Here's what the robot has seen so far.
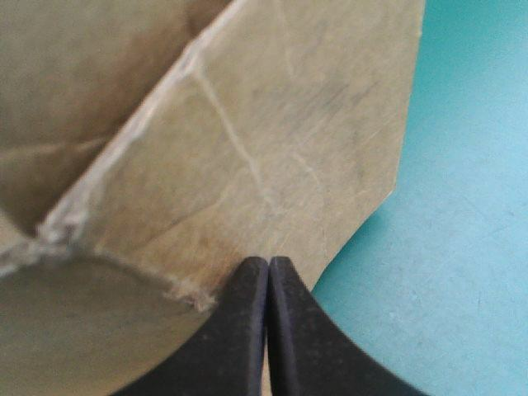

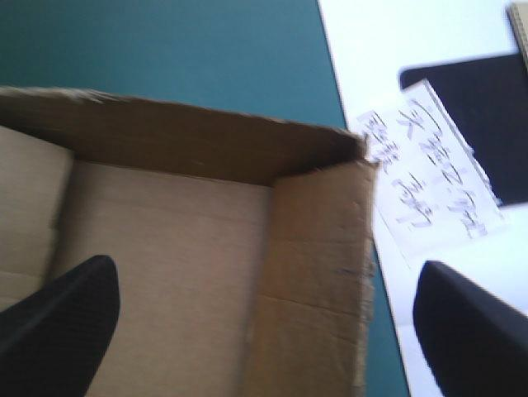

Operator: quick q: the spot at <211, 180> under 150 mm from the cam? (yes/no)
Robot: no
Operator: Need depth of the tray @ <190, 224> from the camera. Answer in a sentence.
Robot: The distance from the camera to the tray @ <190, 224> is 320 mm.
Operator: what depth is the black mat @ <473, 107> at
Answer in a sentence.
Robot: The black mat @ <473, 107> is at a depth of 350 mm.
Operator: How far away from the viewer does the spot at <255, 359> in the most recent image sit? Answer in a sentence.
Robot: The spot at <255, 359> in the most recent image appears at a camera distance of 285 mm.
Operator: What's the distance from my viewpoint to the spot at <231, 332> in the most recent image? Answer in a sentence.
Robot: The camera depth at the spot at <231, 332> in the most recent image is 302 mm.
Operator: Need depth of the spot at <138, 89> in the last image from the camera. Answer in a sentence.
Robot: The camera sees the spot at <138, 89> in the last image at a depth of 348 mm.
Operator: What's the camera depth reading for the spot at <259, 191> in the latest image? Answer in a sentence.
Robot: The distance from the camera to the spot at <259, 191> in the latest image is 326 mm.
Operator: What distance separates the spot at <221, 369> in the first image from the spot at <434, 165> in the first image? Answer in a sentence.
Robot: The Euclidean distance from the spot at <221, 369> in the first image to the spot at <434, 165> in the first image measures 224 mm.
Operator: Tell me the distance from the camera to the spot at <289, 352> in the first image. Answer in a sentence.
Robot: The spot at <289, 352> in the first image sits 73 mm from the camera.
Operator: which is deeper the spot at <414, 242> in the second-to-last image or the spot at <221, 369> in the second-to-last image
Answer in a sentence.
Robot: For the spot at <414, 242> in the second-to-last image versus the spot at <221, 369> in the second-to-last image, the deeper object is the spot at <414, 242> in the second-to-last image.
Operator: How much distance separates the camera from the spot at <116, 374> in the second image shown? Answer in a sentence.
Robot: From the lens, the spot at <116, 374> in the second image shown is about 295 mm away.
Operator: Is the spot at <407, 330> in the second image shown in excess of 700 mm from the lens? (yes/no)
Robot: no
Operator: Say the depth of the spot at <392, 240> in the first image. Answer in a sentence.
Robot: The depth of the spot at <392, 240> in the first image is 242 mm.
